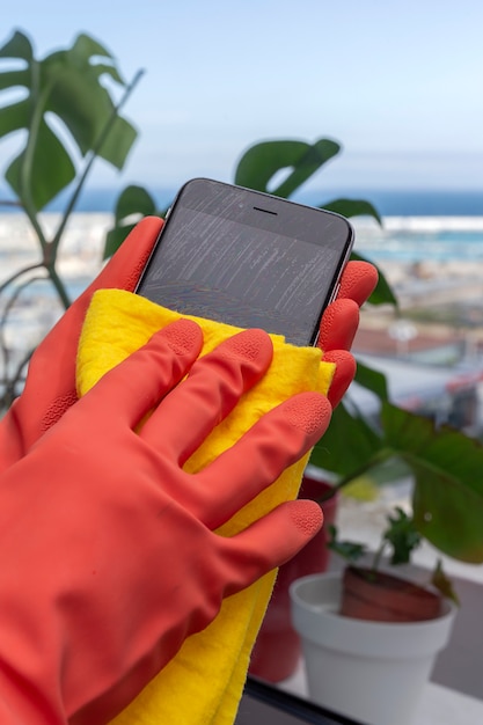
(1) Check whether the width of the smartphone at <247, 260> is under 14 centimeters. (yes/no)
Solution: yes
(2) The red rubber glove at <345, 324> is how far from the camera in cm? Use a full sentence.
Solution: In this image, the depth of the red rubber glove at <345, 324> is roughly 49.7 centimeters.
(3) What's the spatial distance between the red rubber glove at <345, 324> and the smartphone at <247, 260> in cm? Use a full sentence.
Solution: A straight line from the red rubber glove at <345, 324> to the smartphone at <247, 260> would be 5.3 centimeters long.
